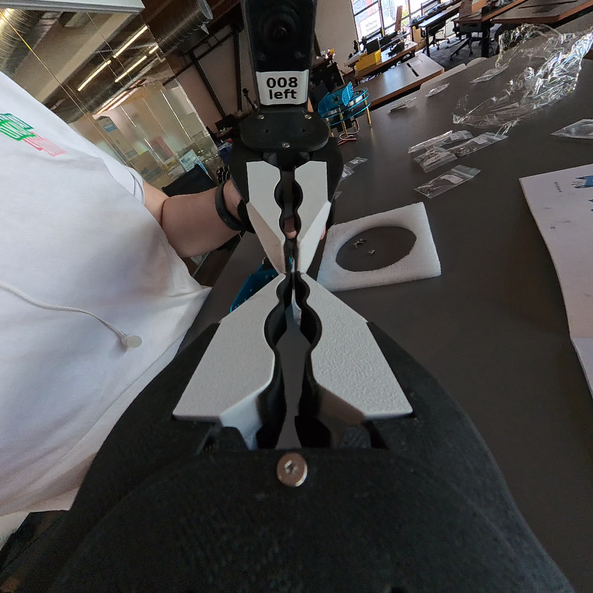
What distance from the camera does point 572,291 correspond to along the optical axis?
16.0 cm

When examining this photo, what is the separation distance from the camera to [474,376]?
0.158 meters

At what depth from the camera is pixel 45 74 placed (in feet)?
9.074

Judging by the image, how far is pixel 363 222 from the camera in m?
0.314

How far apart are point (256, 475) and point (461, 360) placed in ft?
0.553

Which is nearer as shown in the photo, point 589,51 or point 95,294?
point 95,294

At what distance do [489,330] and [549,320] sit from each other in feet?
0.112

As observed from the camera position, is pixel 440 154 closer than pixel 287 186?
No

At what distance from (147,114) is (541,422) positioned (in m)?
3.946

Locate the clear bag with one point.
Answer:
[296,308]

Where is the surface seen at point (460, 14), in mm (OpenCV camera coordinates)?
(2194, -3785, 3338)

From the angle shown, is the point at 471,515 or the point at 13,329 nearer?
the point at 471,515

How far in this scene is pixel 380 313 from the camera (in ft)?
0.726

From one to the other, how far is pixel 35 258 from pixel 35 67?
441.6cm

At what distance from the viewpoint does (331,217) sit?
0.707 feet

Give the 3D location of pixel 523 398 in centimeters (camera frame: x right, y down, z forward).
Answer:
(12.9, 5.8, 14.1)

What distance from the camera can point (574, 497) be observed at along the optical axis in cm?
11.0

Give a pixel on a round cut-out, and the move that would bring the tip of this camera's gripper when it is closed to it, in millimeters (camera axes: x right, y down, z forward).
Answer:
(385, 247), offset (102, -43, 129)

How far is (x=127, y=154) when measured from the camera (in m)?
2.563

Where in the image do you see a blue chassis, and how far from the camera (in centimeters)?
(346, 99), 53.9 centimeters
